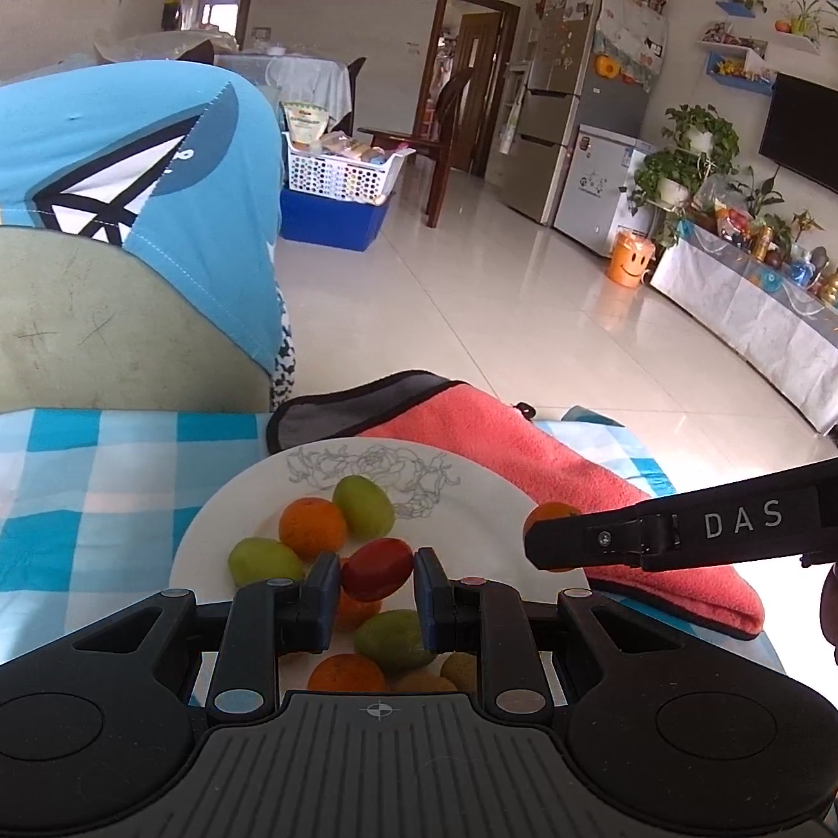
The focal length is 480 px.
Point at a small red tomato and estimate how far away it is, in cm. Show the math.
Pixel: (378, 568)
Edge pixels: (363, 546), (392, 593)
Size in pixels = √((392 - 363)² + (593 - 546)²) = 55 px
Real size ≈ 1.7 cm
Depth = focal length · real size / size in pixels = 480 · 1.7 / 55 = 14.8 cm
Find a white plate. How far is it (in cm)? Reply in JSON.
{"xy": [457, 507], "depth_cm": 27.1}
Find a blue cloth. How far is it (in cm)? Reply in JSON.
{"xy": [160, 161], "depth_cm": 21.5}
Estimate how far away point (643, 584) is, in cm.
24.3
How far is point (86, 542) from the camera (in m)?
0.22
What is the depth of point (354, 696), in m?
0.06
